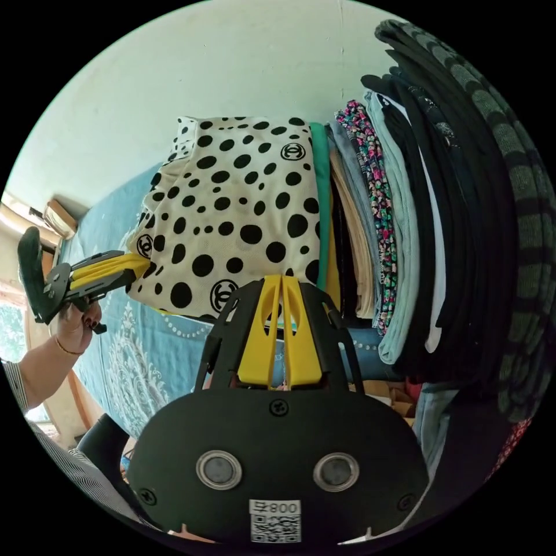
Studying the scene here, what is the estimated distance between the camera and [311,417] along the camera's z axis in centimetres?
4.3
